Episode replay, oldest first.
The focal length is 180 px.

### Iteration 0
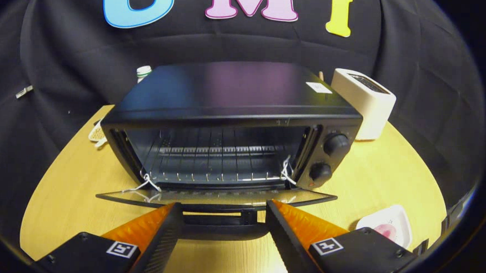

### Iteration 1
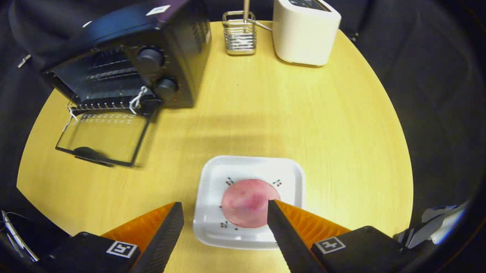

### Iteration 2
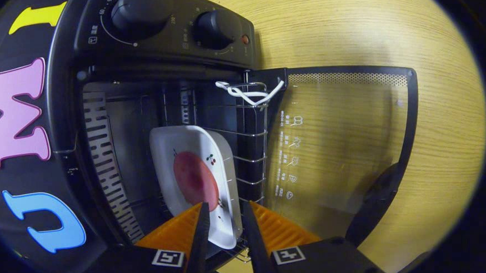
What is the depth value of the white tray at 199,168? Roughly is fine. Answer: 0.18 m
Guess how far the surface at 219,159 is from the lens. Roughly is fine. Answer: 0.15 m
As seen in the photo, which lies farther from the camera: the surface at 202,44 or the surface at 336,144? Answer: the surface at 336,144
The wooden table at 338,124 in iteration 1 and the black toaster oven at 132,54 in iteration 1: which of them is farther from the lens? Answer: the wooden table
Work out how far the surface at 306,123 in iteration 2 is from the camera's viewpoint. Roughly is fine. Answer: 0.18 m
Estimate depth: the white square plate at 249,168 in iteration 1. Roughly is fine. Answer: 0.28 m
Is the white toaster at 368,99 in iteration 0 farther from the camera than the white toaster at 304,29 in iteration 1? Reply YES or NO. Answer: YES
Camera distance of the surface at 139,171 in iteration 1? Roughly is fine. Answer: 0.28 m
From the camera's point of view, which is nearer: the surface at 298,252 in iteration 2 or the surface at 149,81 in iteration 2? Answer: the surface at 298,252 in iteration 2
